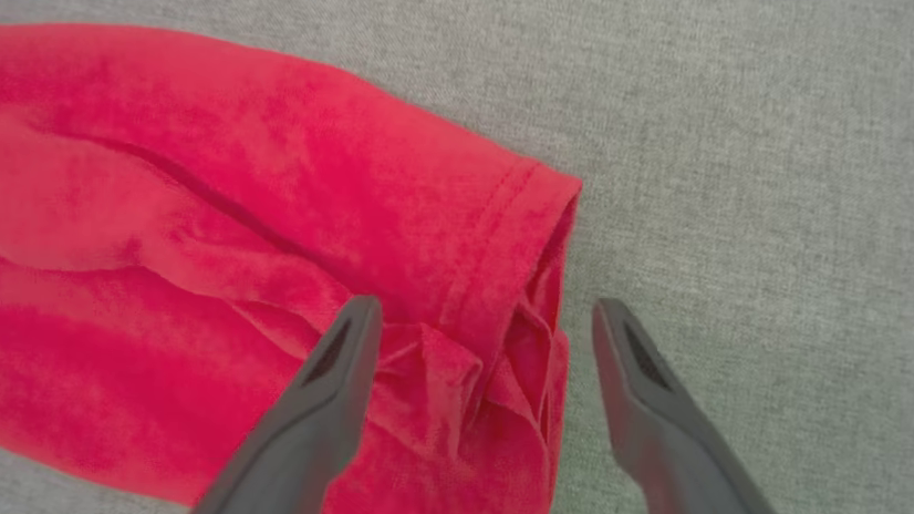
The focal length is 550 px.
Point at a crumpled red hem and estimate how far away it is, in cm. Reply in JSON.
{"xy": [536, 263], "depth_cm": 12.6}
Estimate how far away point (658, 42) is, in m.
0.172
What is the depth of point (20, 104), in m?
0.140
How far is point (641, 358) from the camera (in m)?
0.089
